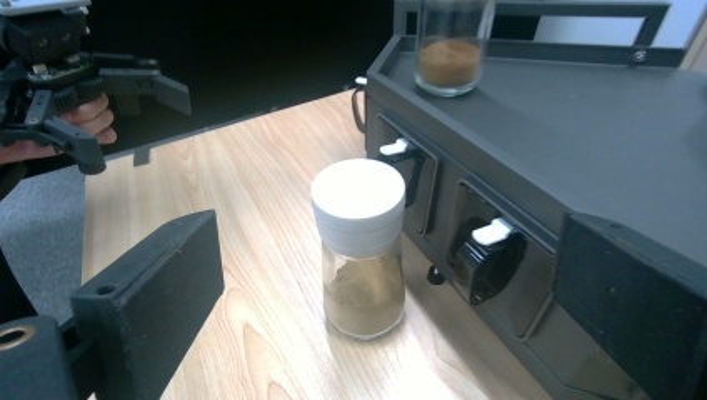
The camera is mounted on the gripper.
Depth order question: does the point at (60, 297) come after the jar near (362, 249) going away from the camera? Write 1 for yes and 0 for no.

1

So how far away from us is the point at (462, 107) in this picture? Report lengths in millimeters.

319 millimeters

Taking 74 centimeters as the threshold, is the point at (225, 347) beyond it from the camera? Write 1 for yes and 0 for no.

0

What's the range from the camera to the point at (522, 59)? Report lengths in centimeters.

39.9 centimeters

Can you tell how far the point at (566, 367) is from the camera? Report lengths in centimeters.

21.5 centimeters

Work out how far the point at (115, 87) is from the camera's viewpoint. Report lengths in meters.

0.367 meters

